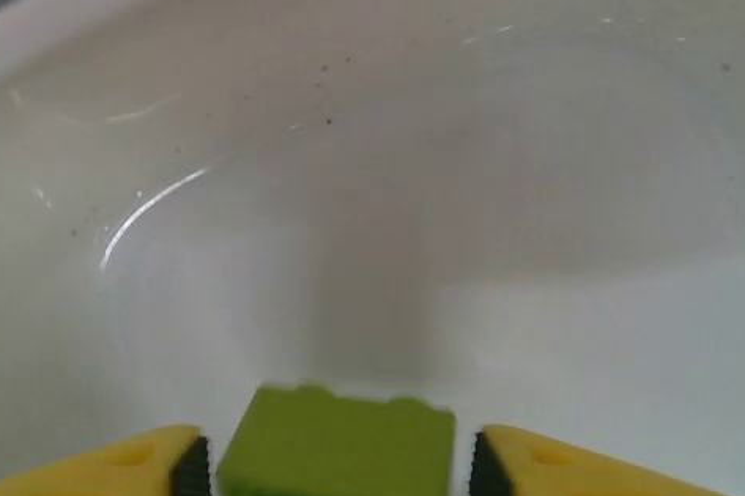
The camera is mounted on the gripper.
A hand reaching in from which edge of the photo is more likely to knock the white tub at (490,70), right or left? right
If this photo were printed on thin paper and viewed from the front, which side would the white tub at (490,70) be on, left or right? right
